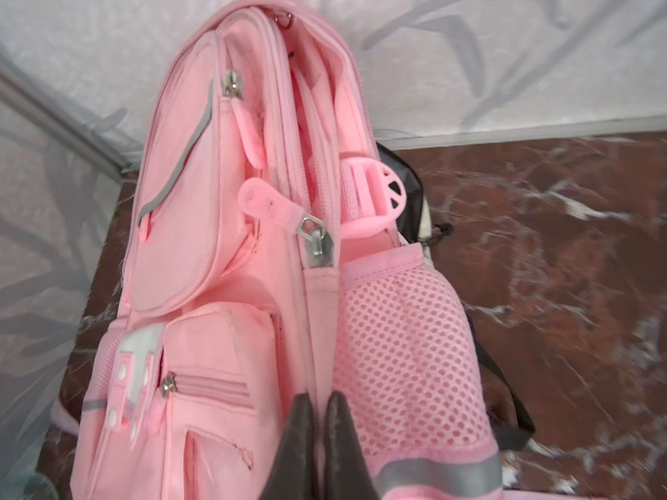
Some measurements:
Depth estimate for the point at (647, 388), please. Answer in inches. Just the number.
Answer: 11.5
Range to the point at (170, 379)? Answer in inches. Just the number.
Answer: 5.8
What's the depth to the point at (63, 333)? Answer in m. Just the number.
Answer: 0.411
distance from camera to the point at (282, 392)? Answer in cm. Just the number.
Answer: 10.4
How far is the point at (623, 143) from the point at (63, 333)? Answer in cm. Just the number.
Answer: 82.7
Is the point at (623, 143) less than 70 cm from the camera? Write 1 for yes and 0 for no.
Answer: 1
